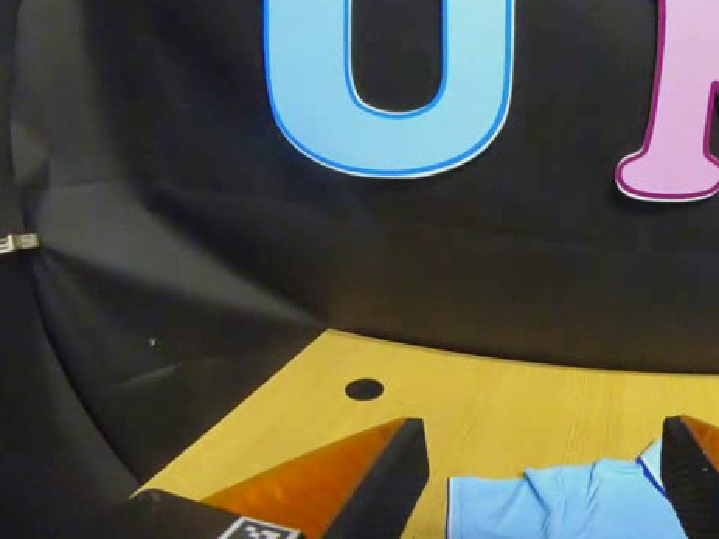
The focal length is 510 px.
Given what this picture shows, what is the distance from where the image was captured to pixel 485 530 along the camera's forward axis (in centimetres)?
40.4

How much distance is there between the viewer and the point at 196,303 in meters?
0.795

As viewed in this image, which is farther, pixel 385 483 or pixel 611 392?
pixel 611 392

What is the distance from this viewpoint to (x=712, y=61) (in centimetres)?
32.3

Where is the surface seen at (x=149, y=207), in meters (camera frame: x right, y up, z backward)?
(-0.344, 0.093, -0.743)

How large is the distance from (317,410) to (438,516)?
238 mm

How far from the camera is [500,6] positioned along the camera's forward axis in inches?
15.27

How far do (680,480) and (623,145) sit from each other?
40.0 centimetres

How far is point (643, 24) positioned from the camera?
341 millimetres

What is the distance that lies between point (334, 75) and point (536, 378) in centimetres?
50.3

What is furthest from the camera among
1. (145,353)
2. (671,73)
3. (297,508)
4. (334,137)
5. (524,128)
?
(145,353)

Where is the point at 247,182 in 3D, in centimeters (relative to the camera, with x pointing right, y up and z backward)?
(-15.1, 11.9, -63.1)

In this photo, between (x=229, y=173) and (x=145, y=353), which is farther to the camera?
(x=145, y=353)

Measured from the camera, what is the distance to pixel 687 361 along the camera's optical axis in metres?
0.539

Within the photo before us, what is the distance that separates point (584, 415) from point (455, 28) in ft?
1.720

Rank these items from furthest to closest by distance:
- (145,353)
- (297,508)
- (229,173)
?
1. (145,353)
2. (229,173)
3. (297,508)

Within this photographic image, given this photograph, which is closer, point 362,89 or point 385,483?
point 385,483

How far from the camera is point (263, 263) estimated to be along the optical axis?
0.707m

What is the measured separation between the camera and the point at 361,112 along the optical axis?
19.84 inches

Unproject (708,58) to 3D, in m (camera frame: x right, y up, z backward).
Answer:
(0.301, 0.216, -0.323)

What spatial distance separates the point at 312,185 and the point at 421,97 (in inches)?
7.36

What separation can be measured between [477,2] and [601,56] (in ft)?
0.440

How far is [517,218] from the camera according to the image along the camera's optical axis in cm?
50.5
